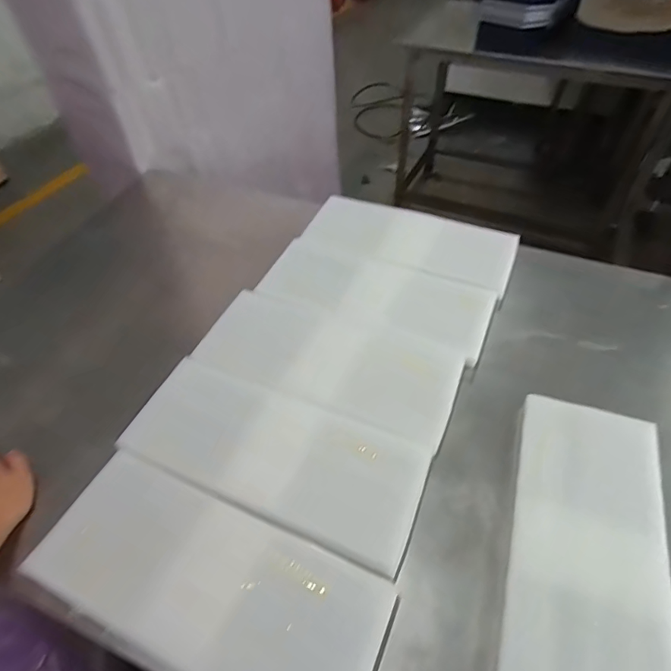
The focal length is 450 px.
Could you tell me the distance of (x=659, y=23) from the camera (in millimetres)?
1368

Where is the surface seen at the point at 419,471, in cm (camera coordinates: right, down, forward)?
(10.6, 17.2, 56.4)

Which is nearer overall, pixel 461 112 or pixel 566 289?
pixel 566 289

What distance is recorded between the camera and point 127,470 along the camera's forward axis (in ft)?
1.850

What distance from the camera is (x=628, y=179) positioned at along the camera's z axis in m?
1.801

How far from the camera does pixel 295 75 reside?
1.238m

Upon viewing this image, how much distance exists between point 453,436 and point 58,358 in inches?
29.54

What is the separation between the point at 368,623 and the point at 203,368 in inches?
14.91

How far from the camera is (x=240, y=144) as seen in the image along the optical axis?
1.221m

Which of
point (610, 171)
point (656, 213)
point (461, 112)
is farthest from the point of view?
point (461, 112)

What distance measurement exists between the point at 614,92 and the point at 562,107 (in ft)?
0.827

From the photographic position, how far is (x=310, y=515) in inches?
21.11

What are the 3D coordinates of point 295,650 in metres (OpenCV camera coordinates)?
(-0.040, 0.317, 0.448)

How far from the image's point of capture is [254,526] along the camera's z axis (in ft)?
1.745

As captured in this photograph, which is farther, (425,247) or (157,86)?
(157,86)

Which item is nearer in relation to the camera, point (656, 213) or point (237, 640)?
point (237, 640)

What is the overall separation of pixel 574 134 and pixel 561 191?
0.274 meters

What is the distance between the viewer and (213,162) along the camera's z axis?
1.187 meters

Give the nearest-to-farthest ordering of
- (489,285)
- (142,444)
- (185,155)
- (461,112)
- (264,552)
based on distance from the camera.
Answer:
1. (264,552)
2. (142,444)
3. (489,285)
4. (185,155)
5. (461,112)

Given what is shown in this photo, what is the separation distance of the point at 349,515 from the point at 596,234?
194.0 cm

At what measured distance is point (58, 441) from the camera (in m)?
0.715

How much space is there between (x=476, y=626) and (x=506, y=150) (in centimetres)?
258.3

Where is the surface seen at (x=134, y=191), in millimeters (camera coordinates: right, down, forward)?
(-441, -316, 979)
